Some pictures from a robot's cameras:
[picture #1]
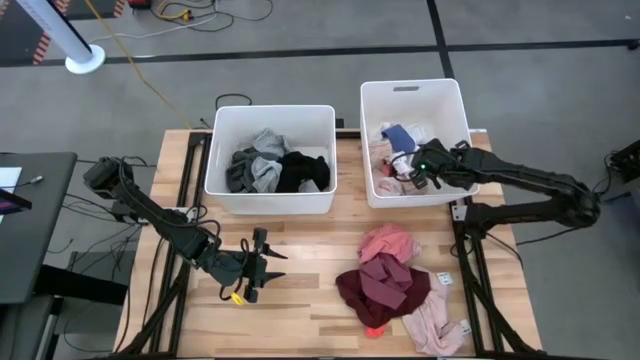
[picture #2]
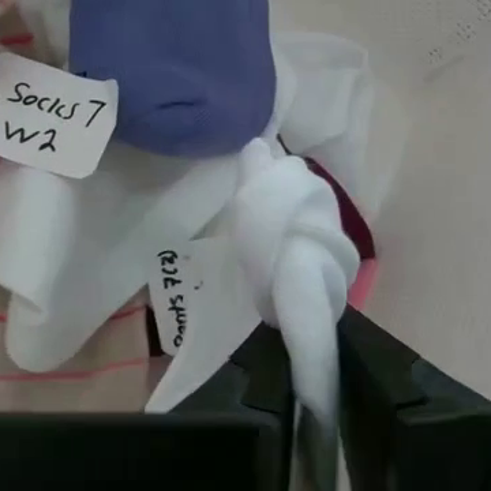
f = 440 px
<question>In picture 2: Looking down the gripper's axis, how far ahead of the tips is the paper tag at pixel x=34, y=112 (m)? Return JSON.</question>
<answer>{"result_m": 0.028}</answer>
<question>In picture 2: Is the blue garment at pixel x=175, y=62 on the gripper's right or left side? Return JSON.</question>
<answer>{"result": "left"}</answer>
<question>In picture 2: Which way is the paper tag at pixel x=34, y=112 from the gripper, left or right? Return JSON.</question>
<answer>{"result": "left"}</answer>
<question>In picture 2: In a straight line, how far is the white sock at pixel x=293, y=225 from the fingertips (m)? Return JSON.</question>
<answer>{"result_m": 0.031}</answer>
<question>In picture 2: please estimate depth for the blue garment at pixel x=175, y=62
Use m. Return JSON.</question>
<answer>{"result_m": 0.138}</answer>
